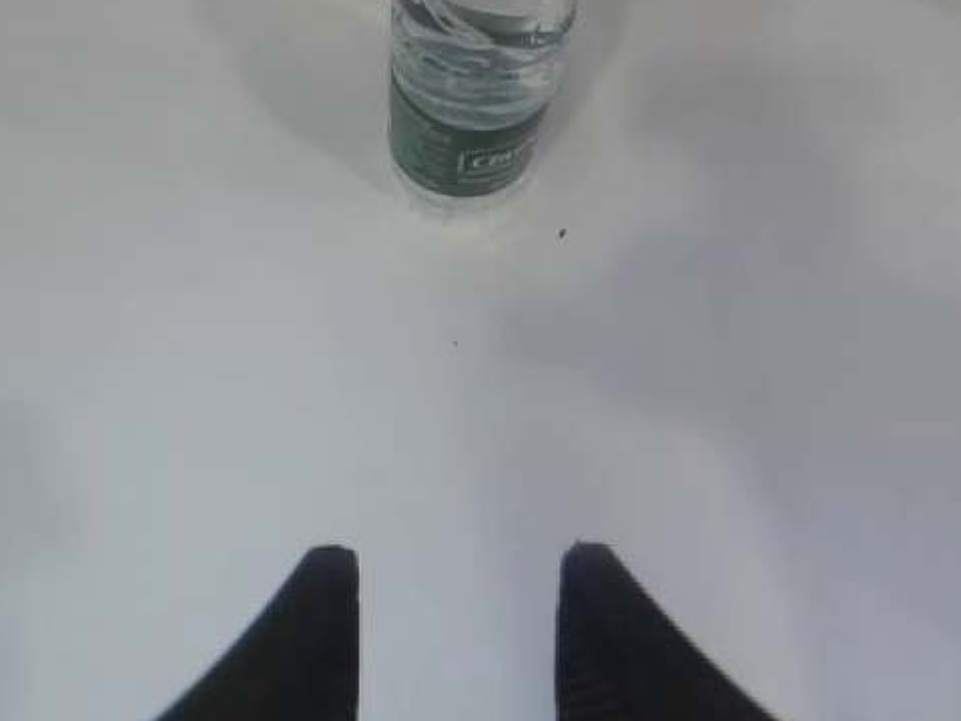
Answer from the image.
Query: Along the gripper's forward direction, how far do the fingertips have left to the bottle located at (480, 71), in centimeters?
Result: Depth-wise, along the approach, the bottle located at (480, 71) lies in front of the fingers by 22.3 centimeters.
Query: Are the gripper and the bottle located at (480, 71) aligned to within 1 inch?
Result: no
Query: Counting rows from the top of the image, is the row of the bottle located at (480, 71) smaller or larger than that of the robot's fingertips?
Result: The row number is smaller for the bottle located at (480, 71).
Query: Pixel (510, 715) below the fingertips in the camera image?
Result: Yes.
